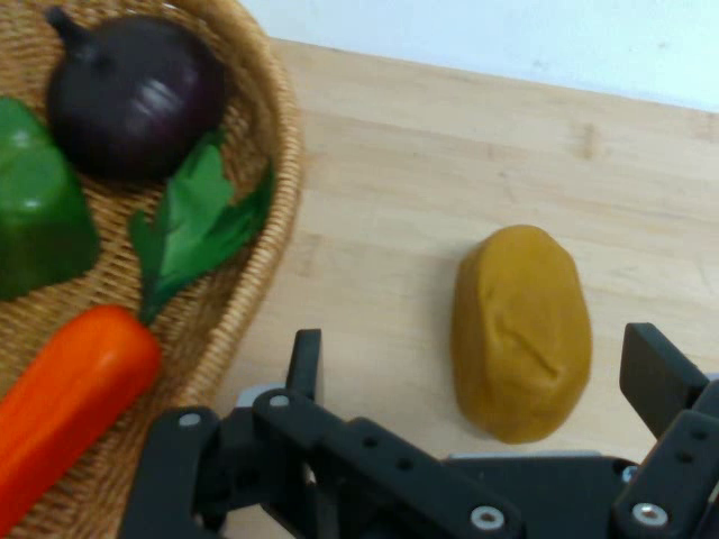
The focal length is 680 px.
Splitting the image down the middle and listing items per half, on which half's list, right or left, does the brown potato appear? Right.
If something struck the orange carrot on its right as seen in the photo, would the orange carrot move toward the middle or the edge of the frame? The edge.
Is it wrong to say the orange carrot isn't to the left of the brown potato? Yes.
